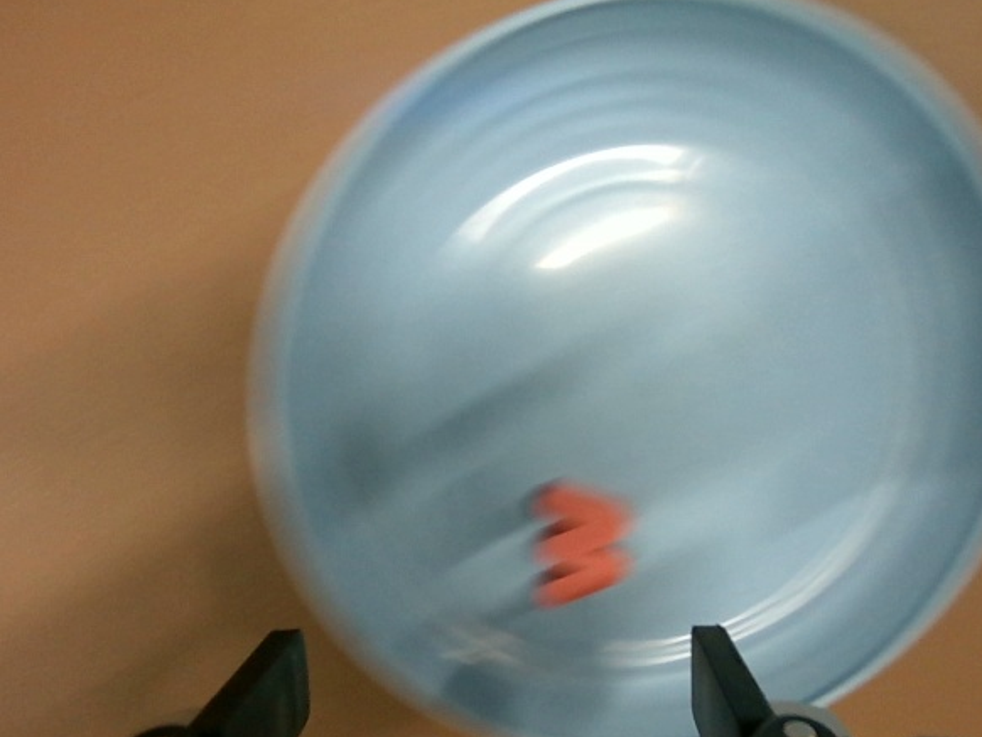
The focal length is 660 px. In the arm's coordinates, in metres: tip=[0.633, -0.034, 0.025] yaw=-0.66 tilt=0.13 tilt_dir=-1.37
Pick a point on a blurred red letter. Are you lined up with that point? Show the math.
Blurred red letter: pixel (579, 545)
Spot straight below the gripper: (497, 590)
Offset right in the image ~ 0.023 m
Offset up in the image ~ 0.014 m
Image right, in the arm's axes = (cos(yaw), sin(yaw)) = (cos(-0.66), sin(-0.66)) = (0.790, -0.613)
Image up, in the arm's axes = (-sin(yaw), cos(yaw)) = (0.613, 0.790)
Move = offset right * image right + offset up * image up = 0.023 * (0.790, -0.613) + 0.014 * (0.613, 0.790) = (0.027, -0.003) m
Target = tip + move = (0.633, -0.034) + (0.027, -0.003) = (0.660, -0.037) m
Length of the move = sqrt(0.027**2 + (-0.003)**2) = 0.027 m
Lined up (within 0.02 m)? 0.027 >= 0.02, so no
